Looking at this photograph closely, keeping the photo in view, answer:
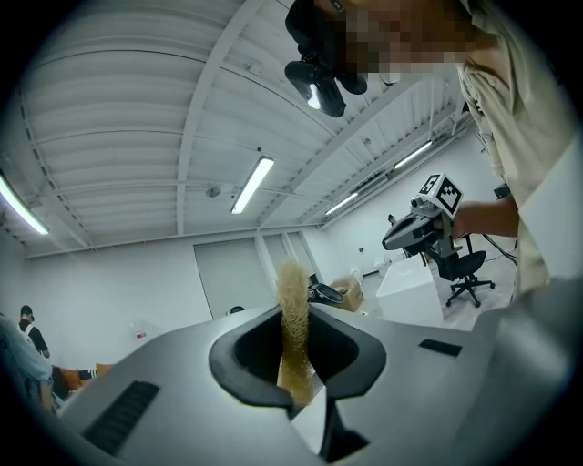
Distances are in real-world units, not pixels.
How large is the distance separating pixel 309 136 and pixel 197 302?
344.6 cm

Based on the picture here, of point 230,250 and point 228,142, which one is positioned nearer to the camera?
point 228,142

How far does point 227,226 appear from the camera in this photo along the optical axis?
10.211 ft

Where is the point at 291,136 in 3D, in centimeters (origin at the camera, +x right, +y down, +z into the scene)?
(2.4, -142.2, 173.0)

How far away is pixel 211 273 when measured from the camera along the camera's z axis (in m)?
2.568

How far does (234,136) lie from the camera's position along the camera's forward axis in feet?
4.498

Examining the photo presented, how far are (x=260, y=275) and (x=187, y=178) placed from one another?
260.1 centimetres

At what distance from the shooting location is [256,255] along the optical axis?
3500 millimetres

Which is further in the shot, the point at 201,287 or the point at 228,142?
the point at 201,287

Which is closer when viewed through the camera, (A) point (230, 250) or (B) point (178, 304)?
(B) point (178, 304)

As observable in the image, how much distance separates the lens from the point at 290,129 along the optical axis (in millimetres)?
1600

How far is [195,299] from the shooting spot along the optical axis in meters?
2.096

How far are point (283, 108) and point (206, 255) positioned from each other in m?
2.916

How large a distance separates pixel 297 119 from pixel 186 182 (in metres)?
1.768

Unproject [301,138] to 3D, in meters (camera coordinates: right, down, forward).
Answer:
(0.192, -1.475, 1.835)

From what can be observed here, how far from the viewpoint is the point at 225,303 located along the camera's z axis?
248.7 cm

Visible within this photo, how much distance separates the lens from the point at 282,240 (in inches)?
165.81

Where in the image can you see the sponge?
(294, 319)
